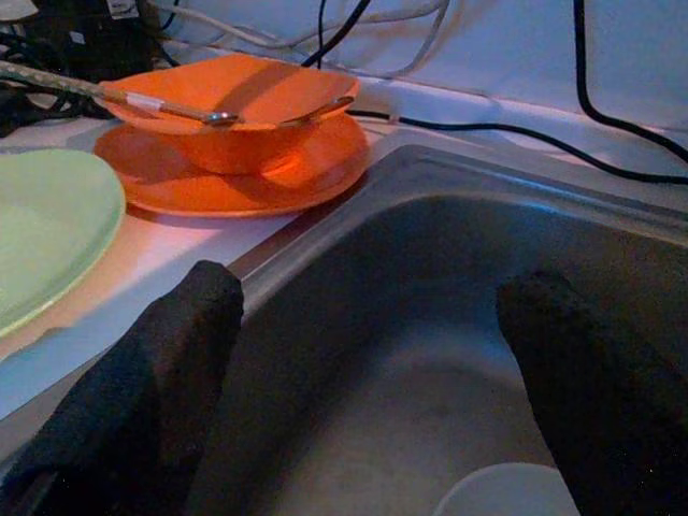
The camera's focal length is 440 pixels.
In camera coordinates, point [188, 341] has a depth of 7.1 cm.
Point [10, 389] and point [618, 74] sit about 45.1 cm from each other.
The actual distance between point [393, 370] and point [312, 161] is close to 19.8 cm.
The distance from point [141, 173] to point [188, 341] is 30.5 cm.
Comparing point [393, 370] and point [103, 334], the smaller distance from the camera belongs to point [103, 334].
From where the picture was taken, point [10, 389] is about 18.8 cm away.
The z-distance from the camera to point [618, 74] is 34.3 cm.
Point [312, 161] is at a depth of 35.3 cm.
